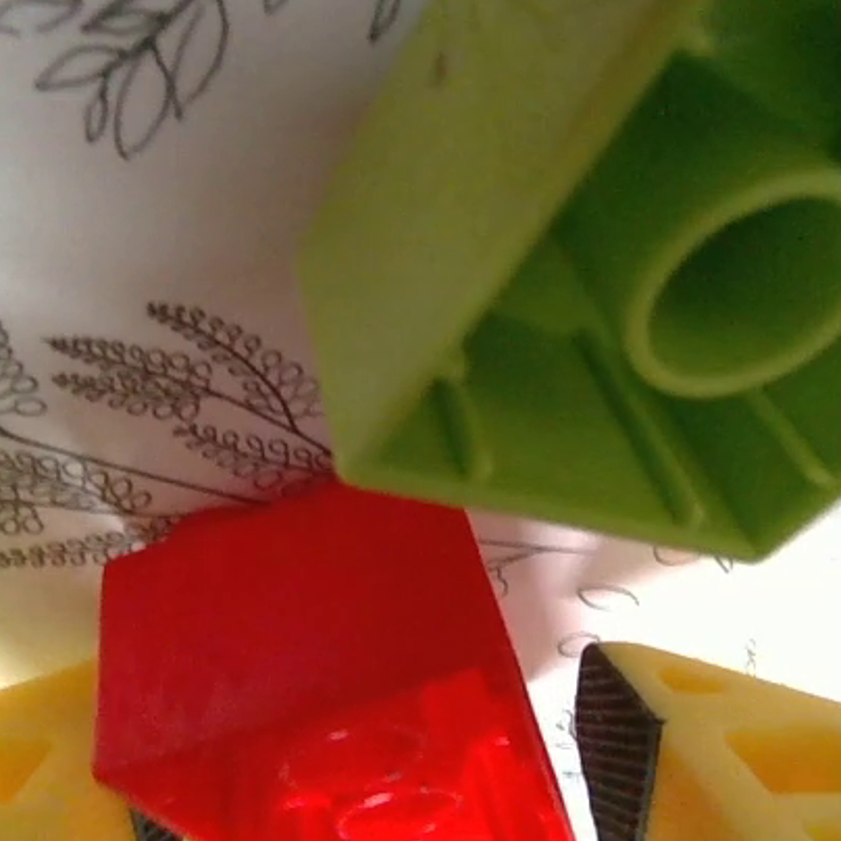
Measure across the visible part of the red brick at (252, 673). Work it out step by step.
Physical size ≈ 3.2 cm
Endpoints: (98, 673), (521, 673)
Size in pixels = 521 - 98 = 423 px
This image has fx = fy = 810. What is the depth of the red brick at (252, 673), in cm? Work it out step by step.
Distance from the camera = focal length * physical size / size in pixels = 810 * 3.2 / 423 = 6.1 cm
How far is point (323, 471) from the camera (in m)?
0.07
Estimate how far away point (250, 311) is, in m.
0.06
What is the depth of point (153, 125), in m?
0.05
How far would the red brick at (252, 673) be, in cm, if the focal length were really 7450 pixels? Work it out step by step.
Distance from the camera = focal length * physical size / size in pixels = 7450 * 3.2 / 423 = 56.4 cm
